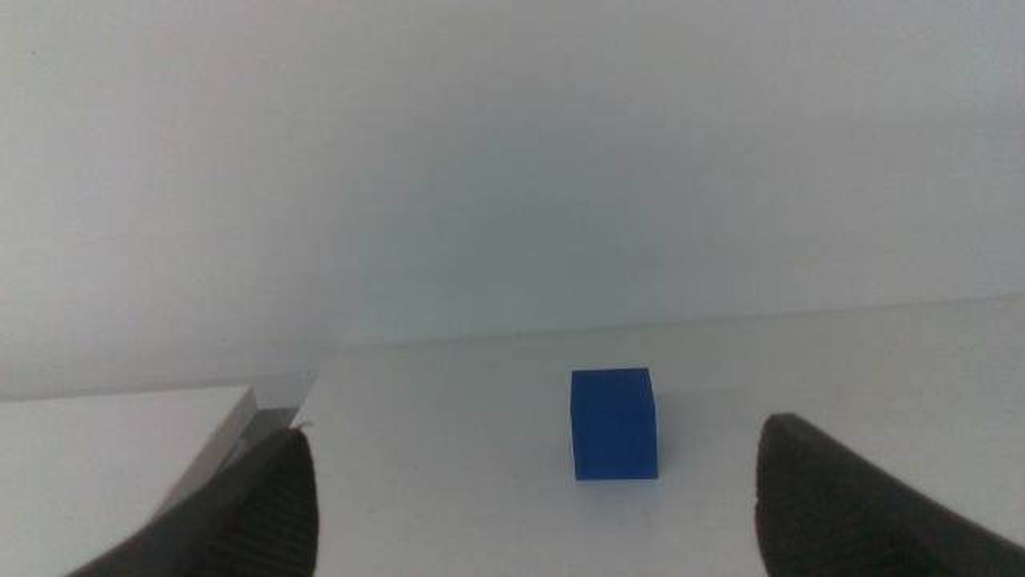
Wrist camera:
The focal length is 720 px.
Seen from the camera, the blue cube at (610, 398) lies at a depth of 43.8 cm.
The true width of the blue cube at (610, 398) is 4.9 cm.
